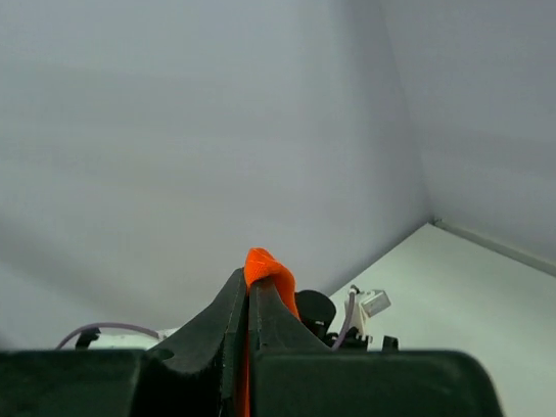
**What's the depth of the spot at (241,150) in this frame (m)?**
0.825 m

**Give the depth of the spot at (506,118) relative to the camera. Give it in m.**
0.781 m

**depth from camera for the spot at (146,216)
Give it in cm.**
77.7 cm

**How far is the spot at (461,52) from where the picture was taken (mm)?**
787 mm

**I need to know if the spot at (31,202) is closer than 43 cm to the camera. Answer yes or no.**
No

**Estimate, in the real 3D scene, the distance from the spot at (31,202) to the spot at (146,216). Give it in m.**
0.198 m

